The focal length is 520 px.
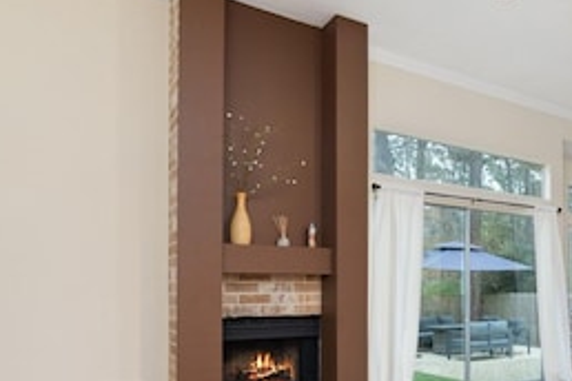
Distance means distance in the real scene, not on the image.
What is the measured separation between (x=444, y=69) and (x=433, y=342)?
2.74 meters

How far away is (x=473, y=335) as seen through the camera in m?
5.15

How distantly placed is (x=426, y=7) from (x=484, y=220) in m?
2.27

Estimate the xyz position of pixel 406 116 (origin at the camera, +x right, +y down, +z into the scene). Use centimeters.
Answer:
(120, -69, 508)

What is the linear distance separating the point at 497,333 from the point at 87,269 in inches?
154

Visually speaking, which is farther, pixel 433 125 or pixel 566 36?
pixel 433 125

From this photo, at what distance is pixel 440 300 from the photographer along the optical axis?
5060 millimetres

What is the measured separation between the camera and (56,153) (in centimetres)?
409

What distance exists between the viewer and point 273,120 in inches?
181

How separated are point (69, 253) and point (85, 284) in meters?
0.22

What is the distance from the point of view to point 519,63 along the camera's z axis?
16.0 feet

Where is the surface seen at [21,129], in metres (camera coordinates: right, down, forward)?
(-1.50, -0.30, 4.06)

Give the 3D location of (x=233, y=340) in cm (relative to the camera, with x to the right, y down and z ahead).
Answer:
(-34, 115, 411)

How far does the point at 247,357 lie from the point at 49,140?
6.32 feet

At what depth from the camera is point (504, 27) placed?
14.1 ft

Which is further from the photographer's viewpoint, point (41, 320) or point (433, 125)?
point (433, 125)

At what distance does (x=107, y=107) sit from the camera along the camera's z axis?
14.0ft

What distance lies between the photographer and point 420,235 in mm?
4841

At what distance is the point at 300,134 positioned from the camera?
15.3 ft

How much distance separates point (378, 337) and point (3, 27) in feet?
10.9
